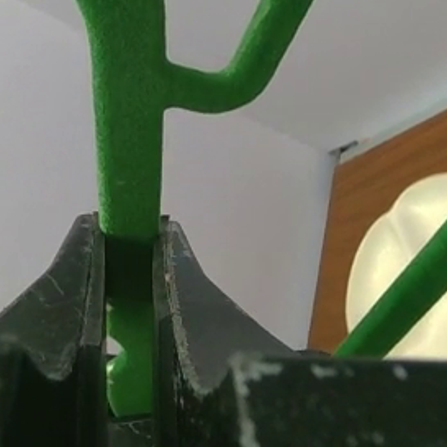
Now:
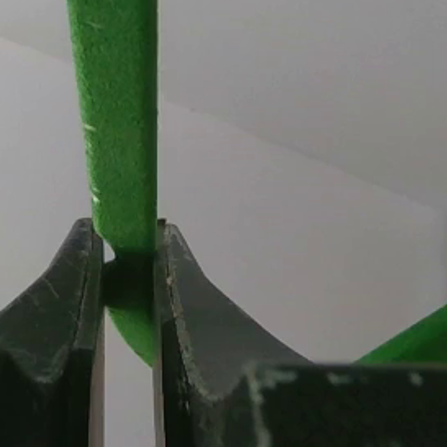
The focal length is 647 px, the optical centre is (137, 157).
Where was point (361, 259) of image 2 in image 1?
[247, 190]
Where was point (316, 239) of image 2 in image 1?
[208, 169]
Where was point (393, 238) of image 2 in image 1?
[276, 173]
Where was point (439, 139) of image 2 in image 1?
[322, 69]
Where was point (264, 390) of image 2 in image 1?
on the gripper
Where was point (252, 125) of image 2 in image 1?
hidden
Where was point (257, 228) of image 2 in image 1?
hidden
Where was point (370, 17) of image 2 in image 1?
out of view
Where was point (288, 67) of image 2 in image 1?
out of view
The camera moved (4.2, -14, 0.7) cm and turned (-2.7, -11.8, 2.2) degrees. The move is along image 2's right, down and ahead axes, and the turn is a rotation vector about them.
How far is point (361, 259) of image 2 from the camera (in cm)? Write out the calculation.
Match in image 1: (247, 190)
Lens distortion: small
Corrected for the turn = (247, 190) rotated by (2.7, 11.8, -2.2) degrees = (392, 153)
Disparity in y = 153 - 259 = -106 px
Pixels from centre = 153 - 157 = -4 px
Depth = (focal length * move down - pixels from centre * move ahead) / disparity = (647 * (-14) - (-4) * 0.7) / (-106) = (-9058 - (-2.8)) / (-106) = -9055.2 / (-106) = 85.4 cm
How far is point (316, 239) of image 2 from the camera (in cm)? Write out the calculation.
Match in image 1: (208, 169)
Lens distortion: small
Corrected for the turn = (208, 169) rotated by (2.7, 11.8, -2.2) degrees = (348, 133)
Disparity in y = 133 - 239 = -106 px
Pixels from centre = 133 - 157 = -24 px
Depth = (focal length * move down - pixels from centre * move ahead) / disparity = (647 * (-14) - (-24) * 0.7) / (-106) = (-9058 - (-16.8)) / (-106) = -9041.2 / (-106) = 85.3 cm
